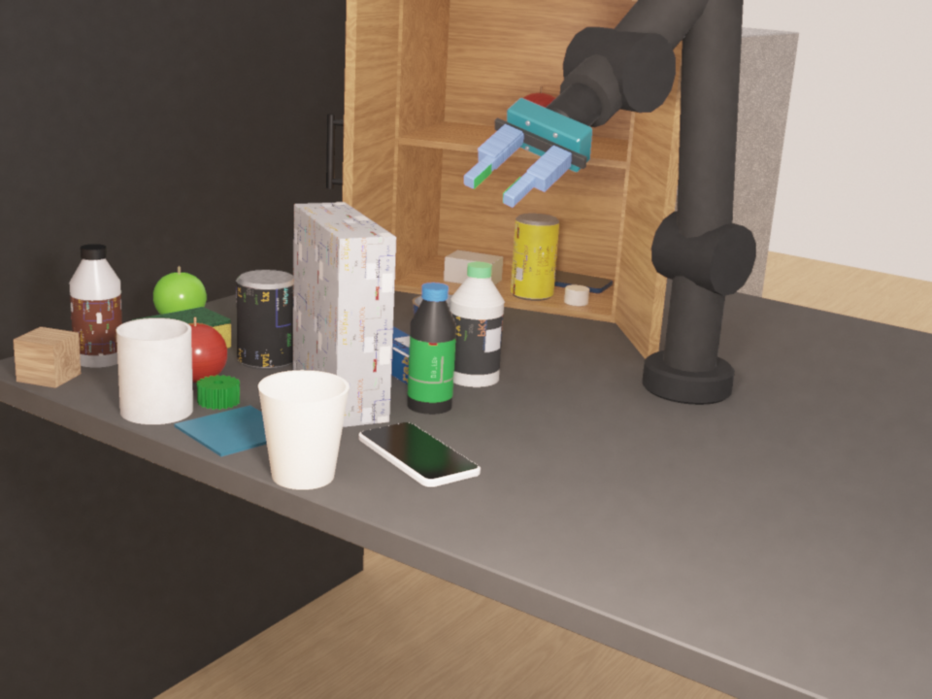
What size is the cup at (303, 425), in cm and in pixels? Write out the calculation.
Real size: about 12.0 cm
Edges: (303, 371), (303, 488)
Size in the image = 488 - 371 = 117 px
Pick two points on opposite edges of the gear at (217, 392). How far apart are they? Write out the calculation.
Real size: about 4.6 cm
Edges: (197, 392), (239, 392)
Size in the image = 239 - 197 = 42 px
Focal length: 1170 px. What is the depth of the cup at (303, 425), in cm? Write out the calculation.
Distance from the camera = focal length * real size / size in the image = 1170 * 12.0 / 117 = 120.0 cm
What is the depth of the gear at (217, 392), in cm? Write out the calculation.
Distance from the camera = focal length * real size / size in the image = 1170 * 4.6 / 42 = 128.1 cm
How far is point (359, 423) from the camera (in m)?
1.300
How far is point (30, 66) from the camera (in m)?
1.615
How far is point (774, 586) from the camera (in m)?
1.013
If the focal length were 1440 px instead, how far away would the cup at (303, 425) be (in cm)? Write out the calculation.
Distance from the camera = focal length * real size / size in the image = 1440 * 12.0 / 117 = 147.7 cm
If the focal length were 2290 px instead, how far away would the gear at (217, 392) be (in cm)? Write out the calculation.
Distance from the camera = focal length * real size / size in the image = 2290 * 4.6 / 42 = 250.8 cm
